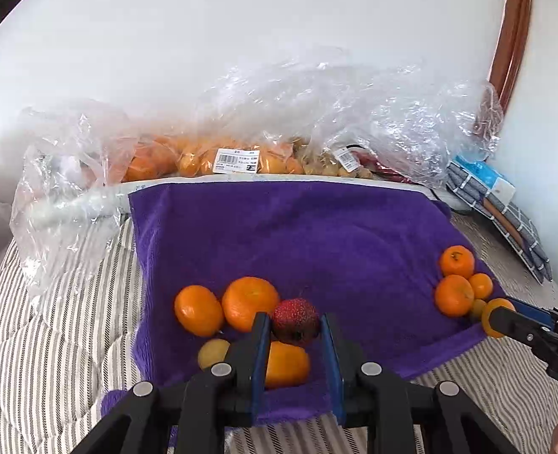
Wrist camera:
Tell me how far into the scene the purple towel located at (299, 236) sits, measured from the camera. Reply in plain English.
From where the picture was taken, the purple towel located at (299, 236) is about 26 cm away.

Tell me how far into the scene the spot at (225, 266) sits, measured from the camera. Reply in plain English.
From where the picture was taken, the spot at (225, 266) is about 21 cm away.

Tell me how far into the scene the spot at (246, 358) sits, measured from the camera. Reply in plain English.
From where the picture was taken, the spot at (246, 358) is about 8 cm away.

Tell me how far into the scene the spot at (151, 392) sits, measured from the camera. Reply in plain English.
From where the picture was taken, the spot at (151, 392) is about 6 cm away.

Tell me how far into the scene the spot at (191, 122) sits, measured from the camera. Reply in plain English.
From where the picture was taken, the spot at (191, 122) is about 33 cm away.

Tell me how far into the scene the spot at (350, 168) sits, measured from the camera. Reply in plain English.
From where the picture was taken, the spot at (350, 168) is about 35 cm away.

